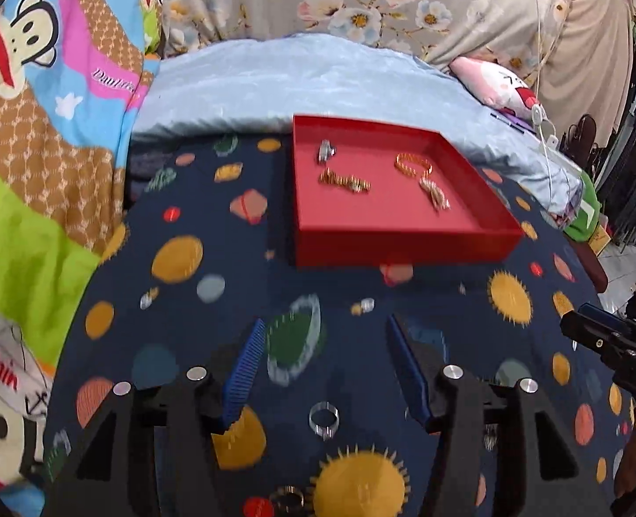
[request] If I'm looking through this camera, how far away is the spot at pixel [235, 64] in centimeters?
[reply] I'd say 59.0 centimetres.
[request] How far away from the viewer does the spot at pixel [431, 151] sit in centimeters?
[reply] 40.0 centimetres from the camera.
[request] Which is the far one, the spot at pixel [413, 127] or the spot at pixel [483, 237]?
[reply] The spot at pixel [413, 127], I'd say.
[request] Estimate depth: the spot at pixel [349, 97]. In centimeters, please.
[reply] 45.6 centimetres, roughly.
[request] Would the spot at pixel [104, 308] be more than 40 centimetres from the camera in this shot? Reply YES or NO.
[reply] NO.
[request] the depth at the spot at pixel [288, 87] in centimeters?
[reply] Looks like 46.1 centimetres.
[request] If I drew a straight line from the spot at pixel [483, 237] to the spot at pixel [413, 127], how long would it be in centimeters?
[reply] Looks like 23.8 centimetres.
